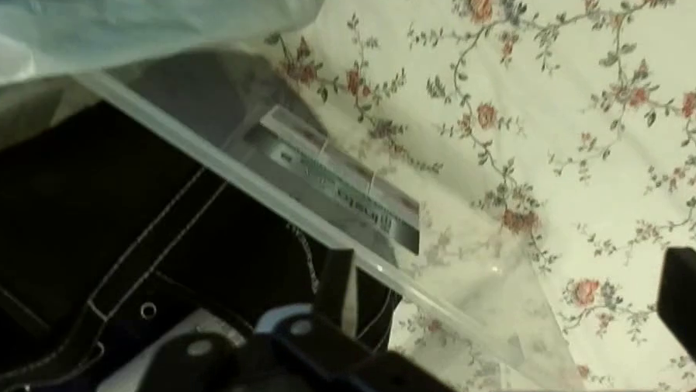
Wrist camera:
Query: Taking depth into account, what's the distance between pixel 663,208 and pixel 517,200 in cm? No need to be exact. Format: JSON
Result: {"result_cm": 15}
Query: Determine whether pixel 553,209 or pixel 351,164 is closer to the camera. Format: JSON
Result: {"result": "pixel 351,164"}
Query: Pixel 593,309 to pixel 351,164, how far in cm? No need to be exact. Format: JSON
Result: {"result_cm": 35}
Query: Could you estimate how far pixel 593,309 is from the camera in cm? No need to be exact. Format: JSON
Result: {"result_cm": 62}
